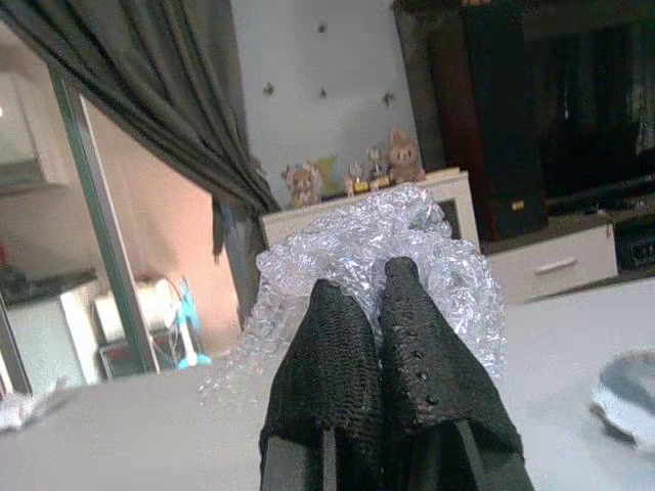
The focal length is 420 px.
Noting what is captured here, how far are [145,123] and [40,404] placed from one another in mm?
927

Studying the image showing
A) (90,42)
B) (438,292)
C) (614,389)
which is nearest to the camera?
(438,292)

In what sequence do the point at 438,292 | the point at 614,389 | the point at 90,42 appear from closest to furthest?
the point at 438,292 < the point at 614,389 < the point at 90,42

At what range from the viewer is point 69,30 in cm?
122.5

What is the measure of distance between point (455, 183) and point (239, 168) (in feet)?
2.25

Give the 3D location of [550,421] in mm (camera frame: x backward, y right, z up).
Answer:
(-334, 177, -143)

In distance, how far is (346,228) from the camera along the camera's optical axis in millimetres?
118

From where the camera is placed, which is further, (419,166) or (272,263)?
(419,166)

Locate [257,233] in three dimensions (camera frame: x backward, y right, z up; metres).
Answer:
(-1.436, -0.252, 0.039)

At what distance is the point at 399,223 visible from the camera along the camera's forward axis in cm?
11.9

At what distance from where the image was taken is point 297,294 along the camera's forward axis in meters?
0.12

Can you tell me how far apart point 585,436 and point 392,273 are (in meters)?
0.31

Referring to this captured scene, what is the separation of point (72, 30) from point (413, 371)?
5.076 feet

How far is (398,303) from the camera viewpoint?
0.262ft

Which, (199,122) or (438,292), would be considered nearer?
(438,292)

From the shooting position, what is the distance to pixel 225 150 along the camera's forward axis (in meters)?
1.34

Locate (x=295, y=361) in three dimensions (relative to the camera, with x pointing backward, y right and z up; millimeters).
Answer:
(-68, -6, -19)

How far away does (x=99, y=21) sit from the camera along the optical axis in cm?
122.8

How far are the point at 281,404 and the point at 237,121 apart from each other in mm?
1393

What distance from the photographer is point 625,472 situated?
0.27 m

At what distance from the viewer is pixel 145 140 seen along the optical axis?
1285 millimetres

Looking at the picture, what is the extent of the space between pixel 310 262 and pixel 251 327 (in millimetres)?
38

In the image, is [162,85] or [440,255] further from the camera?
[162,85]
